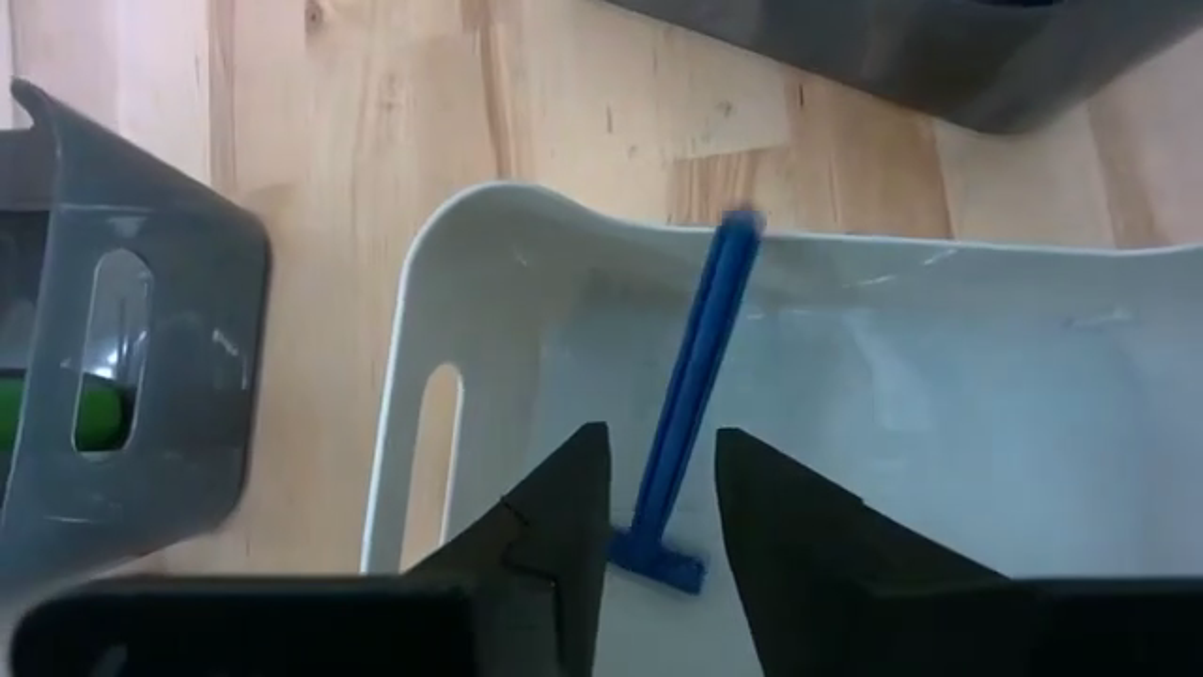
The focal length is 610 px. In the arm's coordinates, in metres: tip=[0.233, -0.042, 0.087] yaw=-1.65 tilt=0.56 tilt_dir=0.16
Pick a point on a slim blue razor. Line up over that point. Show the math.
Slim blue razor: pixel (687, 424)
Going straight down, the gripper lands at: (675, 454)
Error right in the image ≈ 0.003 m
Error up in the image ≈ 0.008 m
Image right, in the arm's axes = (cos(yaw), sin(yaw)) = (cos(-1.65), sin(-1.65)) = (-0.079, -0.997)
Image up, in the arm's axes = (-sin(yaw), cos(yaw)) = (0.997, -0.079)
Move = error right × image right + error up × image up = 0.003 × (-0.079, -0.997) + 0.008 × (0.997, -0.079) = (0.008, -0.004) m
Goal = tip + move = (0.233, -0.042) + (0.008, -0.004) = (0.241, -0.046) m
Length of the move = √(0.008² + (-0.004)²) = 0.009 m
Lined up before the move (within 0.02 m)? 0.009 < 0.02, so yes
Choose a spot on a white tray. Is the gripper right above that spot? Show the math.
White tray: pixel (405, 433)
Going straight down, the gripper lands at: (675, 454)
Error right in the image ≈ -0.055 m
Error up in the image ≈ 0.005 m
Image right, in the arm's axes = (cos(yaw), sin(yaw)) = (cos(-1.65), sin(-1.65)) = (-0.079, -0.997)
Image up, in the arm's axes = (-sin(yaw), cos(yaw)) = (0.997, -0.079)
Move = error right × image right + error up × image up = -0.055 × (-0.079, -0.997) + 0.005 × (0.997, -0.079) = (0.009, 0.054) m
Goal = tip + move = (0.233, -0.042) + (0.009, 0.054) = (0.242, 0.012) m
Length of the move = √(0.009² + 0.054²) = 0.055 m
Lined up (within 0.02 m)? 0.055 ≥ 0.02, so no
